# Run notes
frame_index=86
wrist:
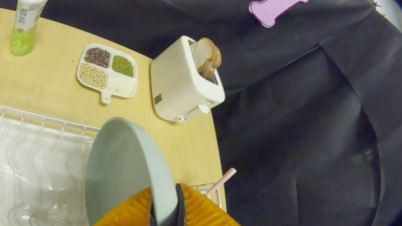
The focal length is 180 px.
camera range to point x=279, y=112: 0.85 m
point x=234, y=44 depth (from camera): 0.71 m
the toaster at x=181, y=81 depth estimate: 0.43 m
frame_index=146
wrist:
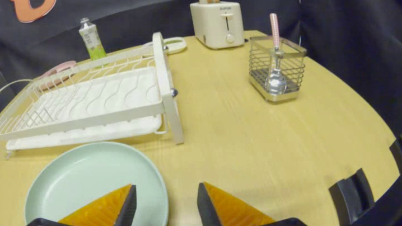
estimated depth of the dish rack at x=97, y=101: 0.35 m
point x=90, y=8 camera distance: 0.56 m
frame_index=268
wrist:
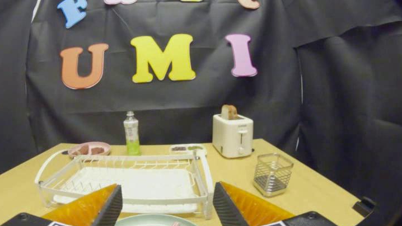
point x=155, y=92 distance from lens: 0.95 m
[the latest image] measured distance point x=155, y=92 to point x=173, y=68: 0.18 m
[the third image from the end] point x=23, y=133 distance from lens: 0.20 m
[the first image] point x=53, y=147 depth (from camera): 0.24 m
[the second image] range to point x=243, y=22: 0.76 m
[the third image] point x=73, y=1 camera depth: 0.75 m
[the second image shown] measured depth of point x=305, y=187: 0.17 m
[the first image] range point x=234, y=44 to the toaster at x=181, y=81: 0.42 m
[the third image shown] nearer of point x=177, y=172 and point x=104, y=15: Point x=177, y=172
